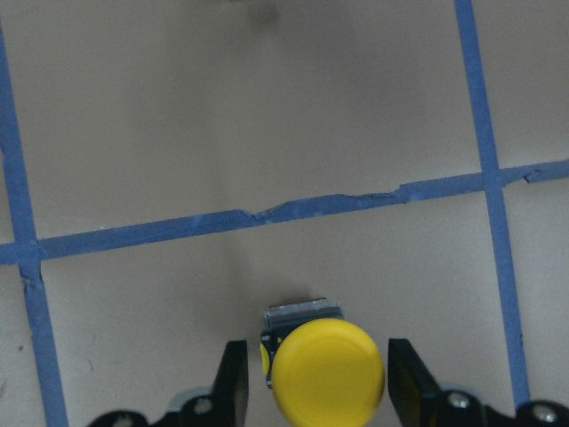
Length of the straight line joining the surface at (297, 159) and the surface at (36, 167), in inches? 4.9
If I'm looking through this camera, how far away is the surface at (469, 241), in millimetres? 219
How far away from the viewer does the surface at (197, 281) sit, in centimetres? 20.5
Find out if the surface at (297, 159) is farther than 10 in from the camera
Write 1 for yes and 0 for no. 0
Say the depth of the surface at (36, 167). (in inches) 7.8
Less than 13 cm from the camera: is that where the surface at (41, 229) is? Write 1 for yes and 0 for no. 0
